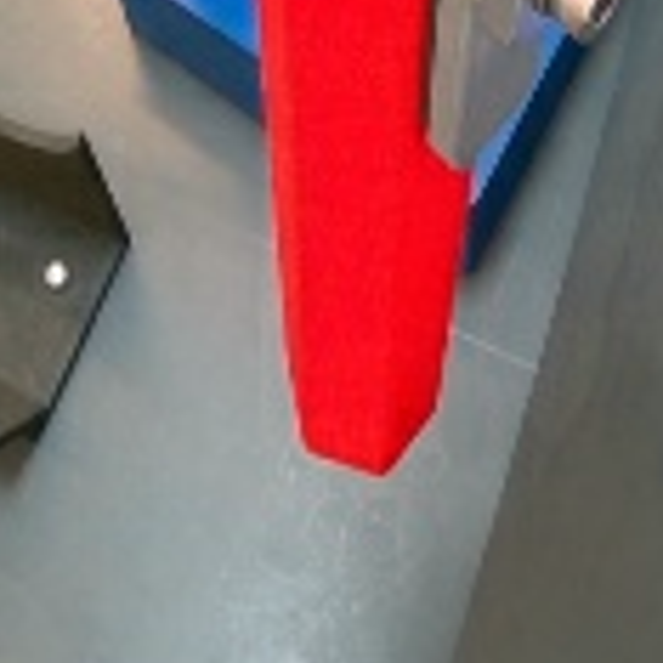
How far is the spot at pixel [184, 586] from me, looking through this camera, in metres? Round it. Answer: Maybe 0.40 m.
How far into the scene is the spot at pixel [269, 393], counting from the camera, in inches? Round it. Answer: Maybe 17 in.
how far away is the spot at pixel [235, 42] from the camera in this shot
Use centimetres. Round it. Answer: Looks like 43 cm.
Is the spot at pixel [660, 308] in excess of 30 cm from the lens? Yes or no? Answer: yes
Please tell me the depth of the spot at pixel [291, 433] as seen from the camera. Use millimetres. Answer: 416 mm from the camera.
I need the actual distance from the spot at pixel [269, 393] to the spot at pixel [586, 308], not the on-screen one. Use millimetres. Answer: About 148 mm.
